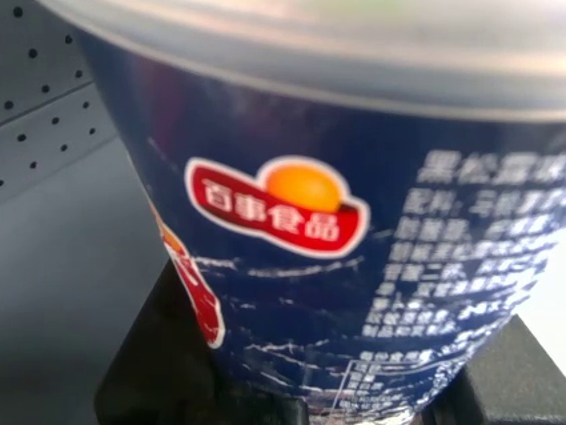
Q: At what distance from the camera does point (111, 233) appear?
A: 14.4 inches.
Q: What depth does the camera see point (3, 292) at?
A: 12.3 inches.
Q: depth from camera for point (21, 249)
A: 12.4 inches.
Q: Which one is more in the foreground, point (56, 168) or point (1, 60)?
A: Point (1, 60).
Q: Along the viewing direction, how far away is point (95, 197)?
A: 14.0 inches.
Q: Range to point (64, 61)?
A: 10.9 inches.
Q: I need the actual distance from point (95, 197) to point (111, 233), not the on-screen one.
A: 1.3 inches.
